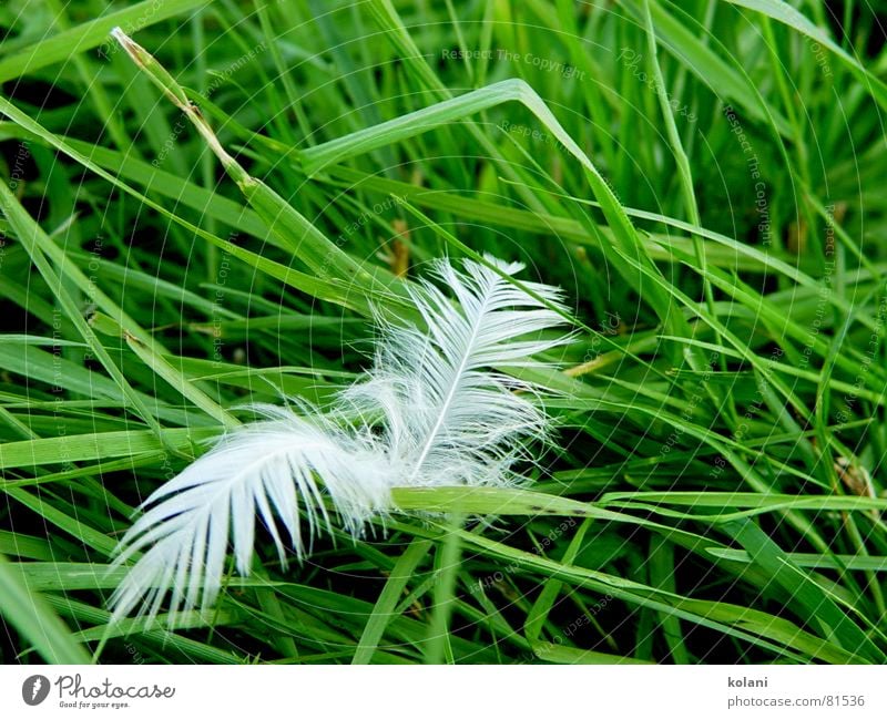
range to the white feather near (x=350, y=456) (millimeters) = 186
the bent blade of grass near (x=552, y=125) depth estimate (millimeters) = 191
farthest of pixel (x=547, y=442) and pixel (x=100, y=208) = pixel (x=100, y=208)
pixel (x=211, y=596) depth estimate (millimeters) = 187
